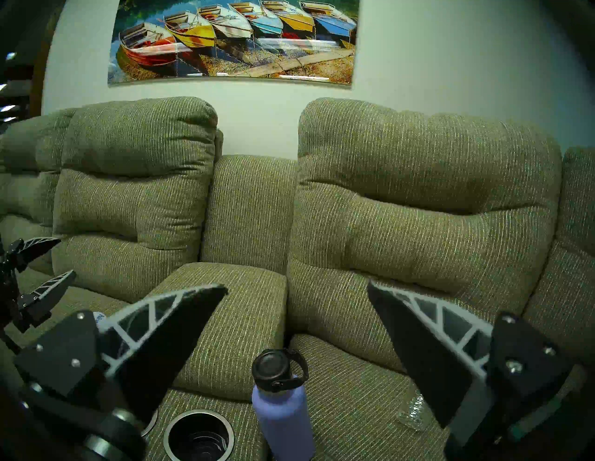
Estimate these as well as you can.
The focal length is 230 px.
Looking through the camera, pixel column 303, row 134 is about 25in away.
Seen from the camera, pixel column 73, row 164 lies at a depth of 25in.
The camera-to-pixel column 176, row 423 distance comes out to 12in.
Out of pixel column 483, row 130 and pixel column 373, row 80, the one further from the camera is pixel column 373, row 80.
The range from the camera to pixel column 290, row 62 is 34in.
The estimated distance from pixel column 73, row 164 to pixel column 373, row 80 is 46in.
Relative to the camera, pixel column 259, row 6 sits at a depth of 31in.
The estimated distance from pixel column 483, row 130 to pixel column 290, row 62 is 30in.
